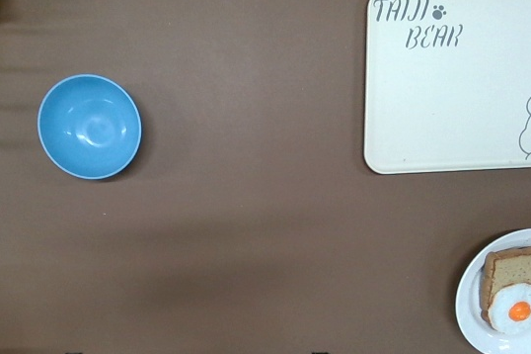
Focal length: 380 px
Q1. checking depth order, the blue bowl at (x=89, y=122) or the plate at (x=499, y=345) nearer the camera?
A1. The blue bowl

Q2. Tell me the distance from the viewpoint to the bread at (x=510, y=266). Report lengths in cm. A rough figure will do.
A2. 57 centimetres

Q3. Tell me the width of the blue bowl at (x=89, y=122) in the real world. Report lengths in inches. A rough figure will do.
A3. 5 inches

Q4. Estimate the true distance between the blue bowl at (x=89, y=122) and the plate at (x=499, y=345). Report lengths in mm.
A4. 739 millimetres

